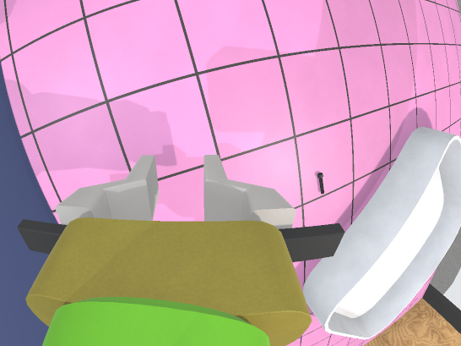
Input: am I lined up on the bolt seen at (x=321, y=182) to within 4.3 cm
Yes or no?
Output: no
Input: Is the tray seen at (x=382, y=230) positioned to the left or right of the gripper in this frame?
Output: right
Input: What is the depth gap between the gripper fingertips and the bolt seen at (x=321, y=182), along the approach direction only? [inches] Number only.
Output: 1.4
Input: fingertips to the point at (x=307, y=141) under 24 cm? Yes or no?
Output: yes
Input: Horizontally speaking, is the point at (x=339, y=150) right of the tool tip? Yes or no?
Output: yes
